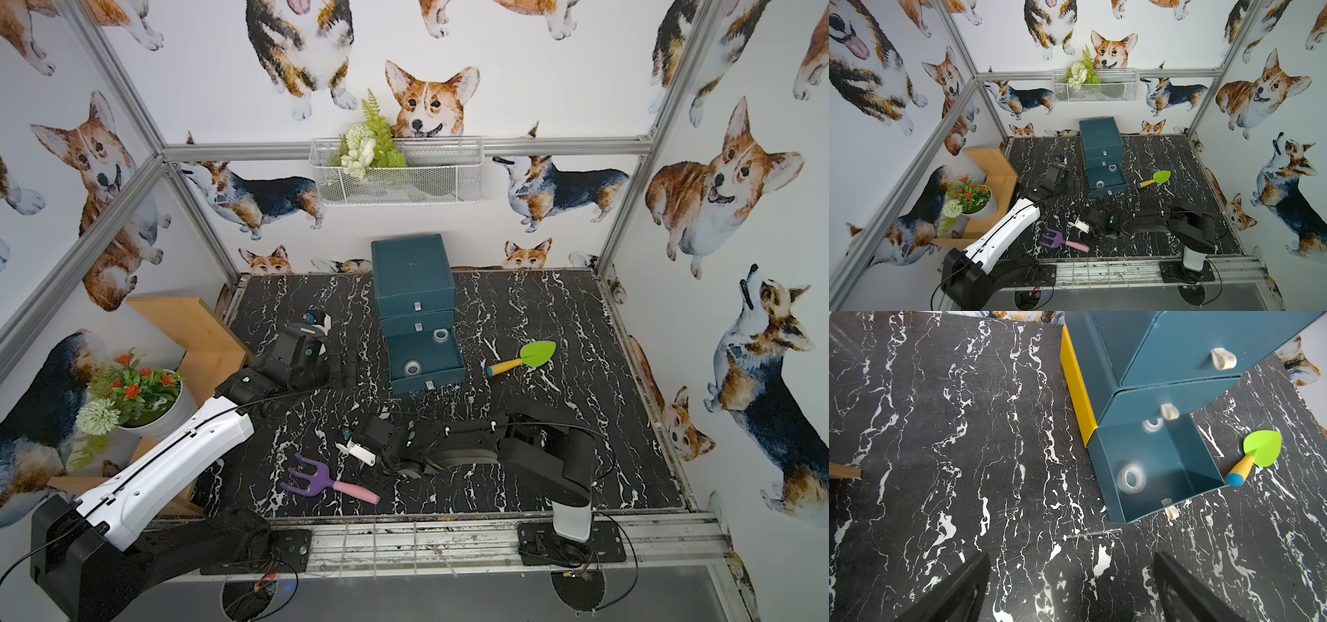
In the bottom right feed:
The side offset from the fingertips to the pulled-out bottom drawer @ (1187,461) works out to 0.22 m to the right.
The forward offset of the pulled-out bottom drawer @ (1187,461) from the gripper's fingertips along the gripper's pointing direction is 0.24 m.
